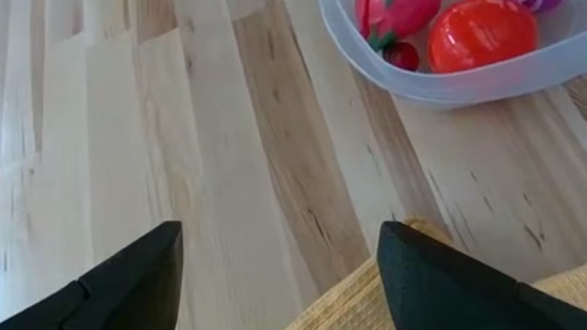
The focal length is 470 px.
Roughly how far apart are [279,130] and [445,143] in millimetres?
105

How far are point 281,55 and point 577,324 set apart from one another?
0.992ft

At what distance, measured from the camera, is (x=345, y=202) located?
28.9 centimetres

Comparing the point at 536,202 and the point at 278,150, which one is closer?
the point at 536,202

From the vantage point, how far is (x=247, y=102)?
337 millimetres

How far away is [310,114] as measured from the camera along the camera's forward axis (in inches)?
12.61

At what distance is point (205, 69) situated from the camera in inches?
14.19

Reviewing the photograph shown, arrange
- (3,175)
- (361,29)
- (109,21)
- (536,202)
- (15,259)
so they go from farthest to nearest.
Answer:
(109,21)
(3,175)
(15,259)
(361,29)
(536,202)

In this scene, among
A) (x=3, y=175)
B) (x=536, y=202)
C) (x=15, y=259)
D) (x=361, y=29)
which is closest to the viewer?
(x=536, y=202)

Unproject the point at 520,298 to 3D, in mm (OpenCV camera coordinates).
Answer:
(33, 20, 73)

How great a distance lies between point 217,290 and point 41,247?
147mm

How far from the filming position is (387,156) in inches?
11.59

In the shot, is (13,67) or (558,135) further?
(13,67)

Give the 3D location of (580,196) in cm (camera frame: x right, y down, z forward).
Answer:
(14.8, 1.7, 25.9)

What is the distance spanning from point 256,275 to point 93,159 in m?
0.166

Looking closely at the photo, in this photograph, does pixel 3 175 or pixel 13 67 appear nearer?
pixel 3 175

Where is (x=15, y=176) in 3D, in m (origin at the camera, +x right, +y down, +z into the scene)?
(-0.230, 0.010, 0.366)

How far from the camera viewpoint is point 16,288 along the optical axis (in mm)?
322

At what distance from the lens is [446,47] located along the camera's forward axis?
269 mm

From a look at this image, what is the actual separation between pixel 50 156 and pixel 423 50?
0.294 m

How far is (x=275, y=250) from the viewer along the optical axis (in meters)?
0.287

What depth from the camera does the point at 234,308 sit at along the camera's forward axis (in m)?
0.278

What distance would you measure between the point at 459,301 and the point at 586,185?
0.223m
